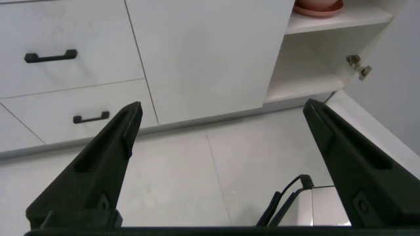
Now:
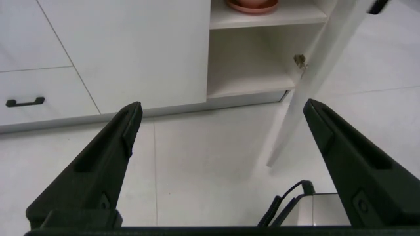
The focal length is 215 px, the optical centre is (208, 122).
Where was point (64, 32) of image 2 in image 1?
[146, 44]
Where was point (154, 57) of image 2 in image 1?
[226, 65]
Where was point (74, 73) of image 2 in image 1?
[145, 85]
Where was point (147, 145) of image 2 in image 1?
[205, 154]
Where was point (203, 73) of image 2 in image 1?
[267, 79]
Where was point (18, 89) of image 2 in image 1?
[86, 105]
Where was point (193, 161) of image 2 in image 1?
[255, 168]
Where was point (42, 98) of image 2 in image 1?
[108, 113]
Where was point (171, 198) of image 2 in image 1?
[243, 207]
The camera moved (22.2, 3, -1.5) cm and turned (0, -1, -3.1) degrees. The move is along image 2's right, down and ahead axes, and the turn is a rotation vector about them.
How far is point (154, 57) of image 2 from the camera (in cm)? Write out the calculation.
Same point in image 1: (226, 65)
Lens distortion: small
Without the rotation = (226, 65) rotated by (0, 1, 3.1) degrees = (233, 66)
Shift in x = 233 − 154 = 79 px
Pixels from centre = 233 − 208 = 25 px
Depth = (focal length × move right − pixels from centre × move ahead) ÷ shift = (215 × 22.2 − 25 × (-1.5)) ÷ 79 = (4773 − (-37.5)) ÷ 79 = 4810.5 ÷ 79 = 60.9 cm
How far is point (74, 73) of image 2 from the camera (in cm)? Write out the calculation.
Same point in image 1: (145, 85)
Lens distortion: small
Without the rotation = (145, 85) rotated by (0, 1, 3.1) degrees = (151, 82)
Shift in x = 151 − 74 = 77 px
Pixels from centre = 151 − 208 = -57 px
Depth = (focal length × move right − pixels from centre × move ahead) ÷ shift = (215 × 22.2 − (-57) × (-1.5)) ÷ 77 = (4773 − 85.5) ÷ 77 = 4687.5 ÷ 77 = 60.9 cm
